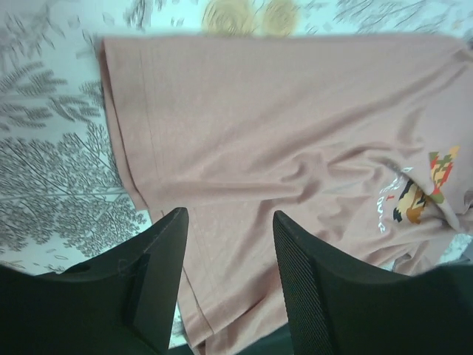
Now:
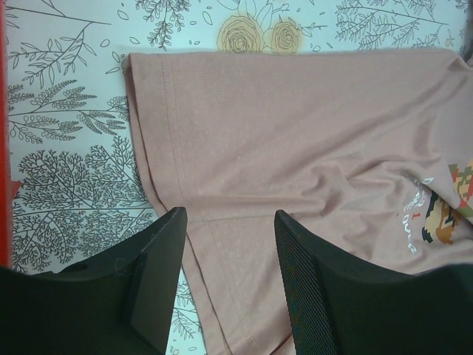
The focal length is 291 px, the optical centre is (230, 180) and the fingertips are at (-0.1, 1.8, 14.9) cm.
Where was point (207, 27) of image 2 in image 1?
[191, 6]
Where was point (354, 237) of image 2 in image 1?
[328, 218]
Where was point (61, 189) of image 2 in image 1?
[33, 176]
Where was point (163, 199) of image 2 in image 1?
[140, 186]
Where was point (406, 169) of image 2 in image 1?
[387, 158]
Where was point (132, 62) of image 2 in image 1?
[106, 49]
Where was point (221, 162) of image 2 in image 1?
[201, 150]
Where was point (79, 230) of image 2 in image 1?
[54, 214]
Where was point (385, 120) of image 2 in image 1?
[374, 109]
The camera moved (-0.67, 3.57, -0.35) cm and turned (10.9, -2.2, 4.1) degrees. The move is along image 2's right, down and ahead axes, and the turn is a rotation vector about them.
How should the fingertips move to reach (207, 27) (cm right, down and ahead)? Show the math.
Match in image 1: (191, 6)
Lens distortion: small
Without the rotation = (191, 6) rotated by (-10.9, 2.2, -4.1) degrees = (196, 77)
Parallax in y = 77 - 27 = 50 px
Pixels from centre = 77 - 180 = -103 px
Depth = (focal length · move down - pixels from centre · move ahead) / parallax = (291 · 3.57 - (-103) · (-0.35)) / 50 = (1038.87 - 36.05) / 50 = 1002.82 / 50 = 20.1 cm
Right of the camera = (x - centre x) · depth / focal length = (207 - 230) · 20.1 / 291 = -1.6 cm
Down from the camera = (y - centre y) · depth / focal length = (27 - 180) · 20.1 / 291 = -10.6 cm
Offset = (right, down, depth) - fingertips = (-1.6, -10.6, 20.1) - (-0.1, 1.8, 14.9) = (-1.5, -12.4, 5.2) cm
Is that point where the fingertips would close? no
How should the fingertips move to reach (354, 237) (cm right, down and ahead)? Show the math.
Match in image 1: (328, 218)
Lens distortion: small
Without the rotation = (328, 218) rotated by (-10.9, 2.2, -4.1) degrees = (350, 269)
Parallax in y = 269 - 237 = 32 px
Pixels from centre = 269 - 180 = 89 px
Depth = (focal length · move down - pixels from centre · move ahead) / parallax = (291 · 3.57 - 89 · (-0.35)) / 32 = (1038.87 - (-31.15)) / 32 = 1070.02 / 32 = 33.4 cm
Right of the camera = (x - centre x) · depth / focal length = (354 - 230) · 33.4 / 291 = 14.2 cm
Down from the camera = (y - centre y) · depth / focal length = (237 - 180) · 33.4 / 291 = 6.5 cm
Offset = (right, down, depth) - fingertips = (14.2, 6.5, 33.4) - (-0.1, 1.8, 14.9) = (14.3, 4.7, 18.5) cm
Is that point where the fingertips would close? no
